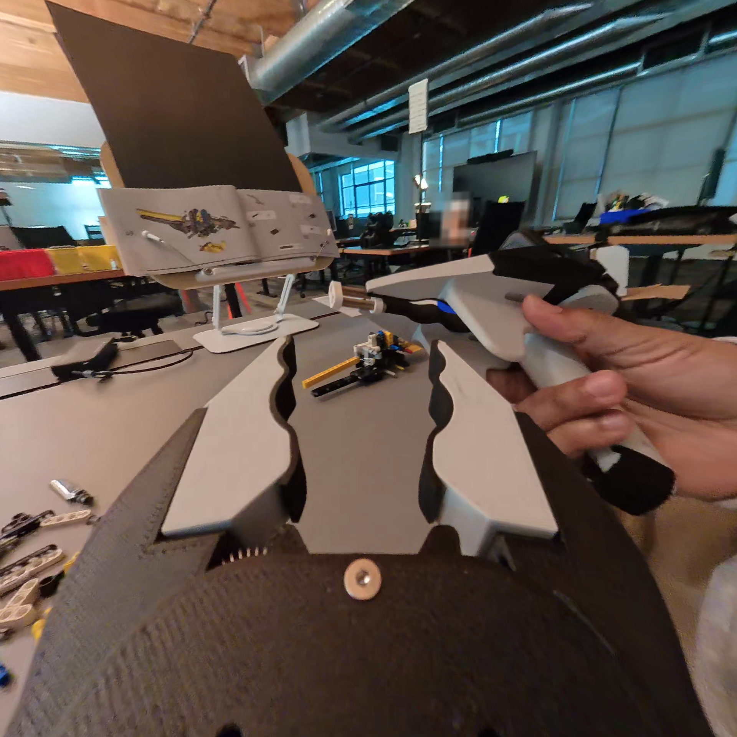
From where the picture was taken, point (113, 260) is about 143.4 cm away.
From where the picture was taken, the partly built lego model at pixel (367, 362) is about 43.2 cm away.
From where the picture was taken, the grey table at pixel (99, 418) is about 36.9 cm away.
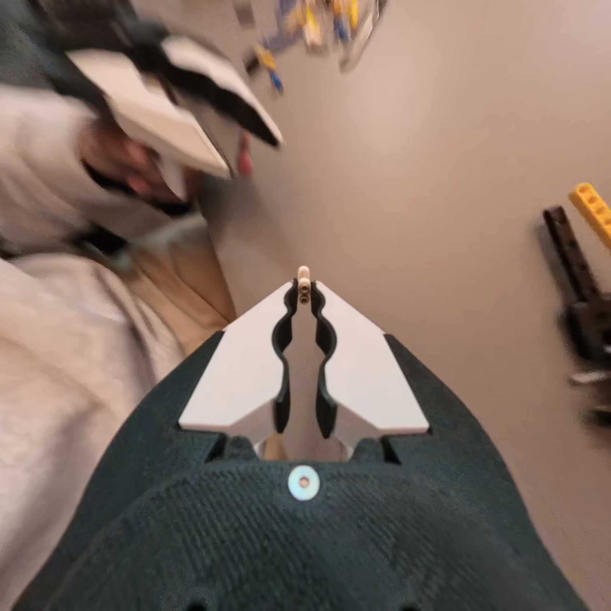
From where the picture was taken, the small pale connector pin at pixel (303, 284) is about 14.4 cm away.
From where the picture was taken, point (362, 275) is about 21.9 cm away.
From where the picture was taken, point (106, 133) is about 16.9 cm away.
